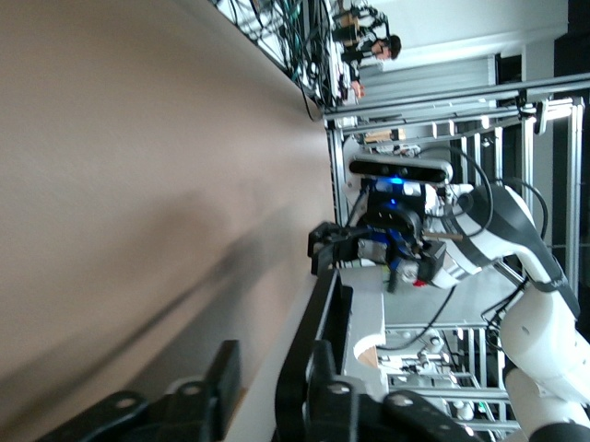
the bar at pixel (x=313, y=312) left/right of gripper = right
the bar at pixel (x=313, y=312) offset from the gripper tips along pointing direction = 25 mm
